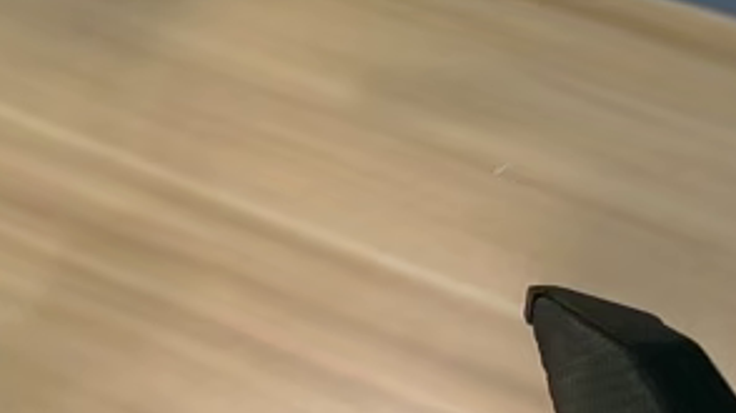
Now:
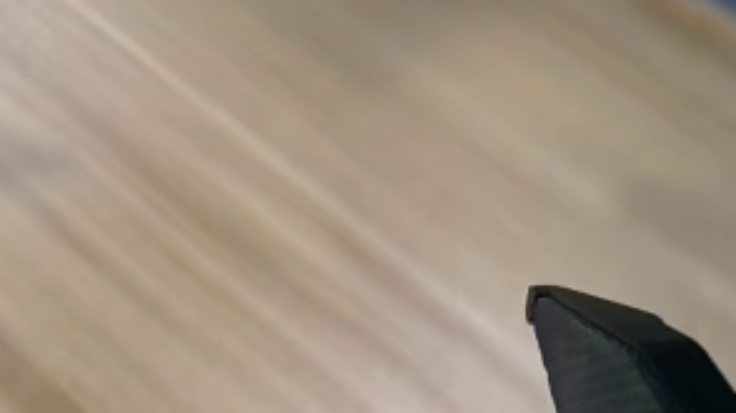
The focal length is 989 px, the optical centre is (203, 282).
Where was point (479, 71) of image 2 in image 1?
[228, 24]
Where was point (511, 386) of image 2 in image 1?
[328, 271]
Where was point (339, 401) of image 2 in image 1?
[187, 327]
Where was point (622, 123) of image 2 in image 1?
[356, 36]
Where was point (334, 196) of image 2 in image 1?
[134, 158]
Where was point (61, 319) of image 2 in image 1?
out of view
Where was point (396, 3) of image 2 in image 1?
out of view
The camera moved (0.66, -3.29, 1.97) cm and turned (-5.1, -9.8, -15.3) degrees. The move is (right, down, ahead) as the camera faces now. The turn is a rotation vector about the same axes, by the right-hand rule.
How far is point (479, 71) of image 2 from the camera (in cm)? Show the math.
In image 1: (228, 24)
Lens distortion: small
With the camera's turn undone = (228, 24) rotated by (5.1, 9.8, 15.3) degrees = (485, -40)
Shift in y = -40 - 71 = -111 px
Pixels from centre = -40 - 282 = -322 px
Depth = (focal length × move down - pixels from centre × move ahead) / shift = (989 × (-3.29) - (-322) × 1.97) / (-111) = (-3253.81 - (-634.34)) / (-111) = -2619.47 / (-111) = 23.6 cm
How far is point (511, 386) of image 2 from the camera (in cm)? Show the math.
In image 1: (328, 271)
Lens distortion: small
With the camera's turn undone = (328, 271) rotated by (5.1, 9.8, 15.3) degrees = (515, 239)
Shift in y = 239 - 386 = -147 px
Pixels from centre = 239 - 282 = -43 px
Depth = (focal length × move down - pixels from centre × move ahead) / shift = (989 × (-3.29) - (-43) × 1.97) / (-147) = (-3253.81 - (-84.71)) / (-147) = -3169.1 / (-147) = 21.6 cm
